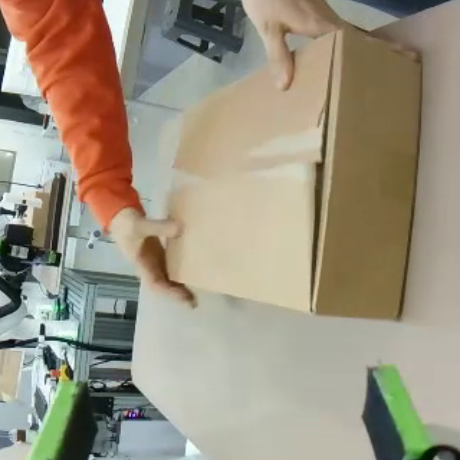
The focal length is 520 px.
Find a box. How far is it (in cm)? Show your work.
Pixel: (292, 196)
Endpoints: (279, 305), (308, 45)
Apparent size = sqrt((308 - 279)**2 + (305 - 45)**2) = 262 px
True size ~ 23.2 cm
Distance from the camera = focal length * true size / apparent size = 520 * 23.2 / 262 = 46.0 cm
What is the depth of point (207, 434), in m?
0.766
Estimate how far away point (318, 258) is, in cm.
41.0
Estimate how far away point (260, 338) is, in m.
0.670
